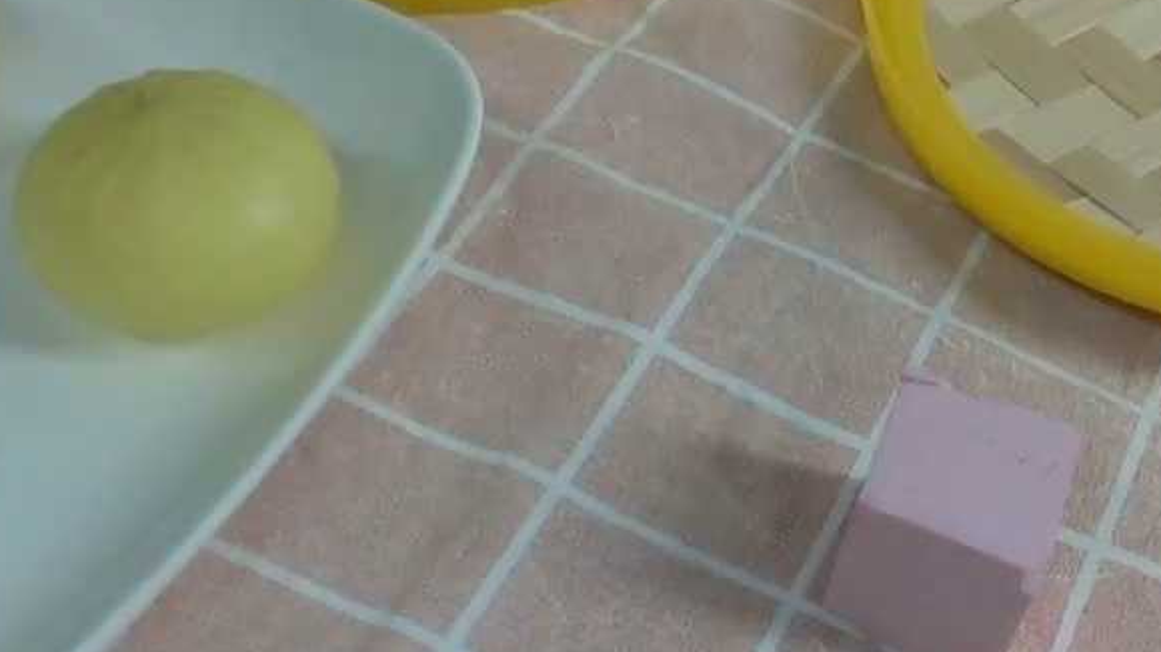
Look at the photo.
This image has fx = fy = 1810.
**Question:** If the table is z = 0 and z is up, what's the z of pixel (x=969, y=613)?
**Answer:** 0.7 in

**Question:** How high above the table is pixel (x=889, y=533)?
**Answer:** 1.1 in

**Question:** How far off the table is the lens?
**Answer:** 10.7 in

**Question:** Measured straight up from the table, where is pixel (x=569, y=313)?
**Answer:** 0.0 in

